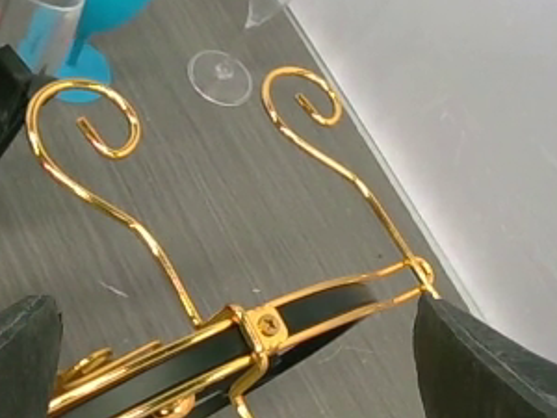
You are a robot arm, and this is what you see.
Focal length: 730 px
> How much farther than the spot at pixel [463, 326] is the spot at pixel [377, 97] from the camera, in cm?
65.9 centimeters
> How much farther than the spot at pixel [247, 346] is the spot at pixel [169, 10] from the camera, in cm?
49.3 centimeters
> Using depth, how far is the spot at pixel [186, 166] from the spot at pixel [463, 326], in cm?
54.2 centimeters
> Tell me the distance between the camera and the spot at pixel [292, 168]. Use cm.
70.7 centimeters
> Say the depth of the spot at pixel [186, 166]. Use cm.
65.1 centimeters
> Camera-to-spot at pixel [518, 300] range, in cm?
70.3 centimeters
